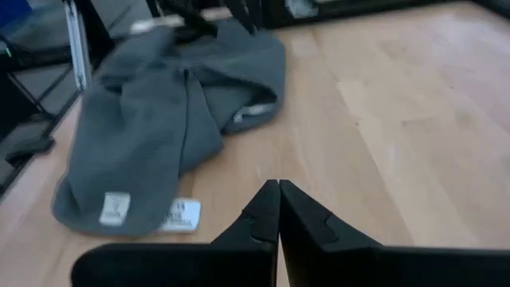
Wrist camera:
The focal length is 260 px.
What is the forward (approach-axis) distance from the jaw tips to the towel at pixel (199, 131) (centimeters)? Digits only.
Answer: 18.8
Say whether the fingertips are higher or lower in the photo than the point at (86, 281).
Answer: higher
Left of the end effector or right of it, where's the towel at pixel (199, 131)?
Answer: left
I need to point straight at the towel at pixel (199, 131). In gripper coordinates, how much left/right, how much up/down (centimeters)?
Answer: left by 7.6; down by 3.5
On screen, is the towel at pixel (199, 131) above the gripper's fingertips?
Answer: yes
